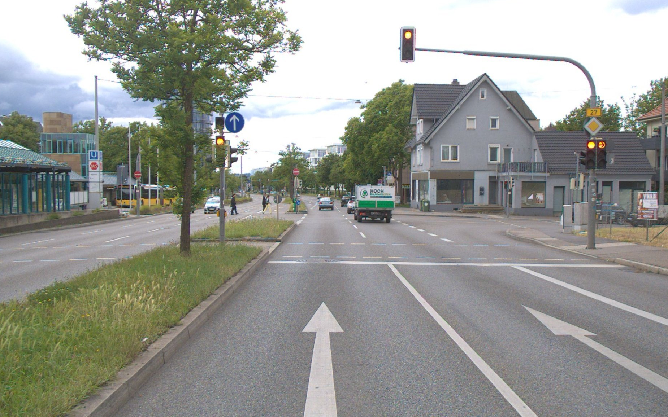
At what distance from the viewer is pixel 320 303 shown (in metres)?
8.72

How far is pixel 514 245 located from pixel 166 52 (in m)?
13.7

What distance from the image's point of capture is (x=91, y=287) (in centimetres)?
811

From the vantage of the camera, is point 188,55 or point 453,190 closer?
point 188,55

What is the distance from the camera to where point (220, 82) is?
11.6 meters

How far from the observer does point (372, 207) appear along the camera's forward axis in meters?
33.8

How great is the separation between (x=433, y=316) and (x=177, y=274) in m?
3.84

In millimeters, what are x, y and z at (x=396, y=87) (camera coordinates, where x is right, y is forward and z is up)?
(7661, 71678, 14207)

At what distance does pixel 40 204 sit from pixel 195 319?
30.4 metres

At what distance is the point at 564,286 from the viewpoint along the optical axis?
10619mm

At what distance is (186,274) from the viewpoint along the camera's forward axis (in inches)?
358

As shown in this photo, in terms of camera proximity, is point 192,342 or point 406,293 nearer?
point 192,342

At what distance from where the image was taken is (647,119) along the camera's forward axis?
5766 centimetres

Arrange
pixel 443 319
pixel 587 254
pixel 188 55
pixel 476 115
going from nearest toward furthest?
pixel 443 319 < pixel 188 55 < pixel 587 254 < pixel 476 115

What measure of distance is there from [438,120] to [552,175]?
11.6 meters

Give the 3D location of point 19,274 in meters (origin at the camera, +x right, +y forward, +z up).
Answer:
(-6.71, 12.50, -1.35)

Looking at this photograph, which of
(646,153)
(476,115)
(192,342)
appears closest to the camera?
(192,342)

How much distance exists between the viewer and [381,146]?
68036 mm

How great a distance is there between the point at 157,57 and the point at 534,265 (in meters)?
9.58

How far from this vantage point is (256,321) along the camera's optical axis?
7.44 meters

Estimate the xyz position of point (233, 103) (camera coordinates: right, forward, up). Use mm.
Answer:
(-2154, 12558, 2149)

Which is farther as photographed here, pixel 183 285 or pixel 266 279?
pixel 266 279

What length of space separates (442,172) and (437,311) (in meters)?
46.1
